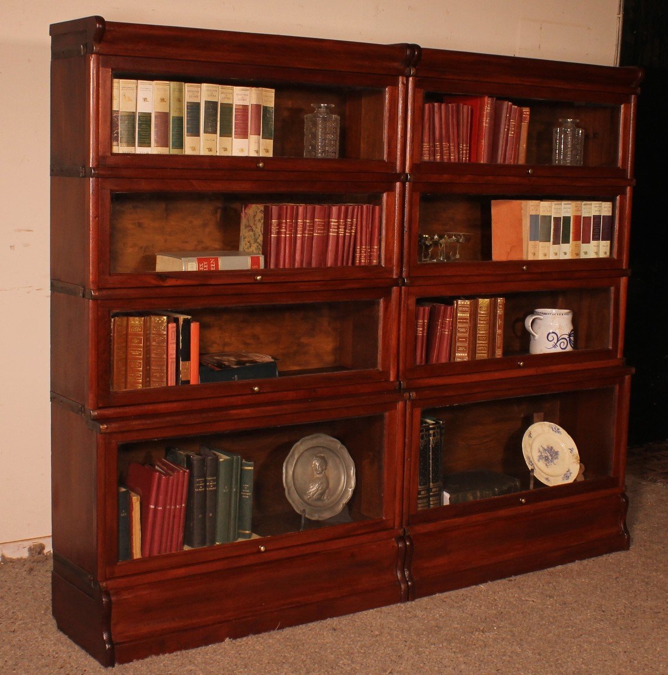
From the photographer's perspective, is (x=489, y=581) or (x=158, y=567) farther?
(x=489, y=581)

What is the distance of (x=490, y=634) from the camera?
2861 mm

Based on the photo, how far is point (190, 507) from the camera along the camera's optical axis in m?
2.79

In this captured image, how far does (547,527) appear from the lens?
343cm

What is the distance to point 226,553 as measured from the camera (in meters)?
2.76

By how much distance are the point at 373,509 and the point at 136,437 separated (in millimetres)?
859

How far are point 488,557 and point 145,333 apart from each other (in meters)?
1.46

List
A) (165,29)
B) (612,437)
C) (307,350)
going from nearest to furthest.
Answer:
(165,29) → (307,350) → (612,437)

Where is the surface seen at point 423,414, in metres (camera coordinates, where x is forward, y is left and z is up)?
(3.18, -0.30, -0.26)

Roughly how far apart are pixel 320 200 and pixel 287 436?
2.42ft

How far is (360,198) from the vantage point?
2951 millimetres

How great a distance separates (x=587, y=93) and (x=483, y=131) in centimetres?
46

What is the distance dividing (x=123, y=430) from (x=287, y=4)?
5.34ft

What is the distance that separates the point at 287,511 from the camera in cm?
297

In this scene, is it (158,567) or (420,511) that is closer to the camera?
(158,567)

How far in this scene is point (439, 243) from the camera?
315 centimetres

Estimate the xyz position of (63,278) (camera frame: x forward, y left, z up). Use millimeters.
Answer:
(2689, 770, 169)

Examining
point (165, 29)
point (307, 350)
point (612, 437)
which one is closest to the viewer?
point (165, 29)

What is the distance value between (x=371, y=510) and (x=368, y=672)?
583mm

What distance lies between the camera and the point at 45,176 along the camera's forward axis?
119 inches

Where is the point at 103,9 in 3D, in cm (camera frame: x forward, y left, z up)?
(301, 73, 104)

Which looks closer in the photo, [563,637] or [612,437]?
[563,637]

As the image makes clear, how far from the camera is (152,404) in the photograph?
2627mm
